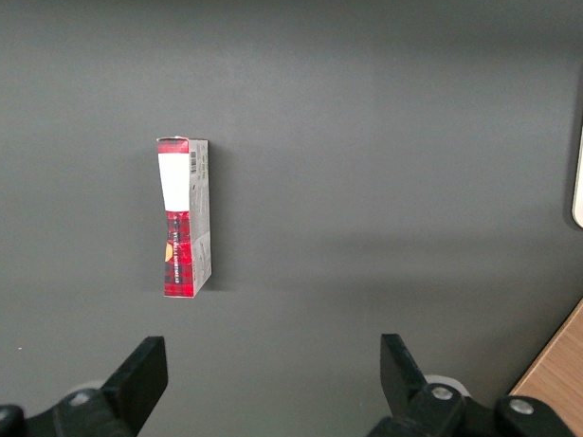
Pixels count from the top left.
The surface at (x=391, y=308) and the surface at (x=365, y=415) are 20.2 centimeters apart.
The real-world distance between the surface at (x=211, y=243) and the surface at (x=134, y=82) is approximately 25.4 centimeters.
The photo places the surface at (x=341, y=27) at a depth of 50.5 centimeters.
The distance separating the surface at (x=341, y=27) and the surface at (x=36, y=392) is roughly 75.4 centimeters.
